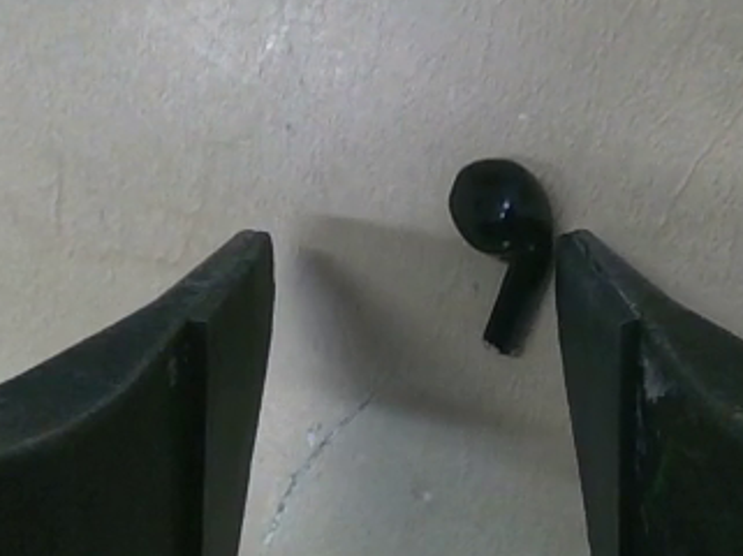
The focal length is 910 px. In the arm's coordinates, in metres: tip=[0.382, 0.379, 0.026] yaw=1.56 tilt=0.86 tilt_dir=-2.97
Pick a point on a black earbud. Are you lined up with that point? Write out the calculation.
Black earbud: at (496, 200)
Going straight down, the gripper lands at: (425, 244)
Error right in the image ≈ 0.013 m
Error up in the image ≈ 0.009 m
Image right, in the arm's axes = (cos(yaw), sin(yaw)) = (cos(1.56), sin(1.56)) = (0.011, 1.000)
Image up, in the arm's axes = (-sin(yaw), cos(yaw)) = (-1.000, 0.011)
Move = error right × image right + error up × image up = 0.013 × (0.011, 1.000) + 0.009 × (-1.000, 0.011) = (-0.009, 0.013) m
Target = tip + move = (0.382, 0.379) + (-0.009, 0.013) = (0.373, 0.392) m
Distance to move = √((-0.009)² + 0.013²) = 0.016 m
Lined up (within 0.02 m)? 0.016 < 0.02, so yes
